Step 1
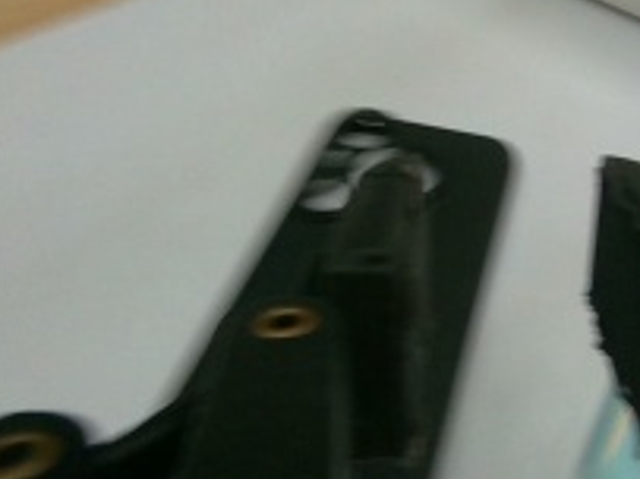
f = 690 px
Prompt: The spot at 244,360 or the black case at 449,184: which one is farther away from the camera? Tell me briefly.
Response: I'd go with the black case at 449,184.

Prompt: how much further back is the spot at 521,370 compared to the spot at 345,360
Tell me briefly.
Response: It's 0.127 meters deeper.

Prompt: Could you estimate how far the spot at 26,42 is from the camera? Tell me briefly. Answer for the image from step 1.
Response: Somewhere near 0.357 meters.

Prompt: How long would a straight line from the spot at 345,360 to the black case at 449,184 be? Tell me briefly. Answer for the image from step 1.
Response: I get 0.177 meters.

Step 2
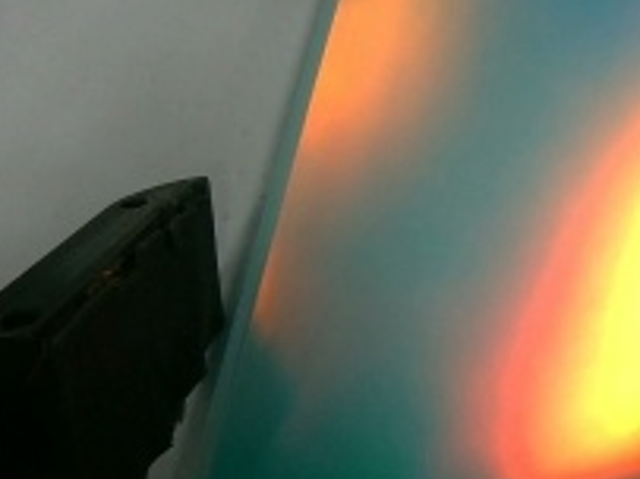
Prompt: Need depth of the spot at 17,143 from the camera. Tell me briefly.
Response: I'd estimate 0.115 meters.

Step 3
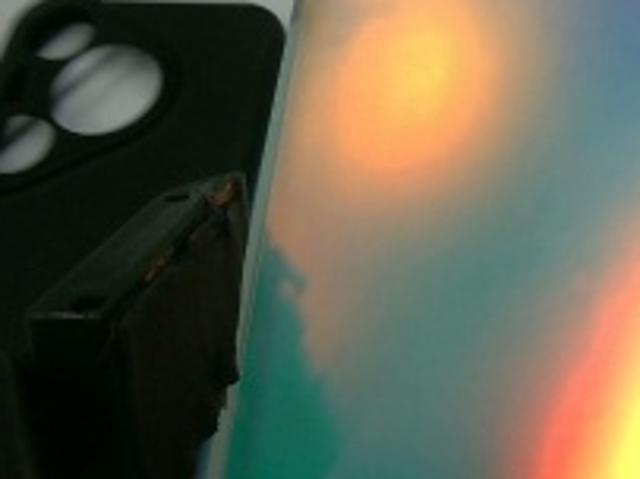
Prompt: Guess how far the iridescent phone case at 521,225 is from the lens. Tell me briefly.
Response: Around 0.082 meters.

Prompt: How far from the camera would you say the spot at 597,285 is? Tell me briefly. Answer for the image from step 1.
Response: 0.094 meters from the camera.

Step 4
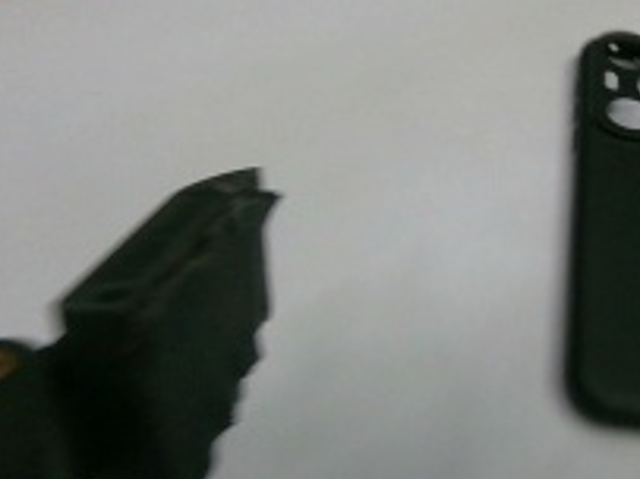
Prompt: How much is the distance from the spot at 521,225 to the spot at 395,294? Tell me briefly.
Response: Best guess: 0.048 meters.

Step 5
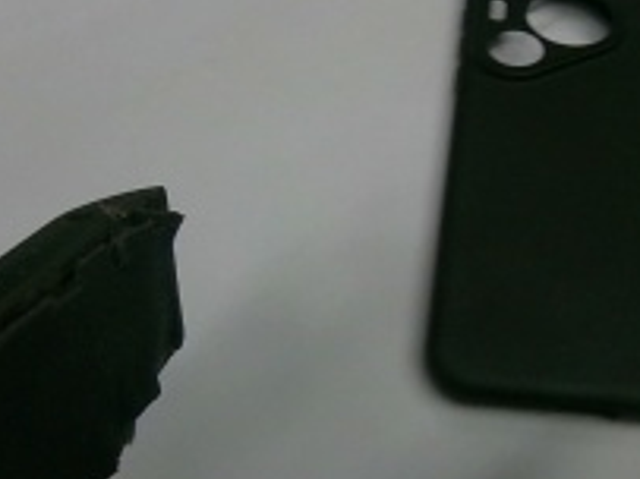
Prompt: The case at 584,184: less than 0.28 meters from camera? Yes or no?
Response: yes

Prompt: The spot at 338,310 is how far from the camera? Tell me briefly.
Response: Around 0.184 meters.

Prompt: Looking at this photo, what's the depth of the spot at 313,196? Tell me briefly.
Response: Depth: 0.203 meters.

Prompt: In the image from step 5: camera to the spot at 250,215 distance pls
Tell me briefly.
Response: I'd say 0.203 meters.

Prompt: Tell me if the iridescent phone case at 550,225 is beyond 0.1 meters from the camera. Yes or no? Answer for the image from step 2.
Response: no

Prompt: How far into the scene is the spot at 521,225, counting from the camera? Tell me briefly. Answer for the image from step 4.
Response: It's 0.213 meters away.

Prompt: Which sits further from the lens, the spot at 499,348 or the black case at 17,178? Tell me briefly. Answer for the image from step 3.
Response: Looks like the black case at 17,178.

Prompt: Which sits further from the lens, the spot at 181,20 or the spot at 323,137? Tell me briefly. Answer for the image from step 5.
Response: I think the spot at 181,20.

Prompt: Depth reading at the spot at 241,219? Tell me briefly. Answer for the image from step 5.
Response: Maybe 0.203 meters.

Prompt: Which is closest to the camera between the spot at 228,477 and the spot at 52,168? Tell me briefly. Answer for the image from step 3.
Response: The spot at 228,477 is closer to the camera.

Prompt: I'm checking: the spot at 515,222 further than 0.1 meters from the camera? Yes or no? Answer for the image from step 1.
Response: yes

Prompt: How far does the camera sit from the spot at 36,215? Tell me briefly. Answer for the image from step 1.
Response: Its depth is about 0.272 meters.

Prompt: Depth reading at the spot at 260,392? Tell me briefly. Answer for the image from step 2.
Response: Maybe 0.089 meters.

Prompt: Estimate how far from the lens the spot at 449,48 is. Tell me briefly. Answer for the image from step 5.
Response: The camera is 0.228 meters from the spot at 449,48.

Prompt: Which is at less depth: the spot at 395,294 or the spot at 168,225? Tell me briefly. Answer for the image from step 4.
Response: The spot at 168,225 is closer to the camera.

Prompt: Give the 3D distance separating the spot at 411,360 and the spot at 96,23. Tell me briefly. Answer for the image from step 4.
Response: ~0.203 meters

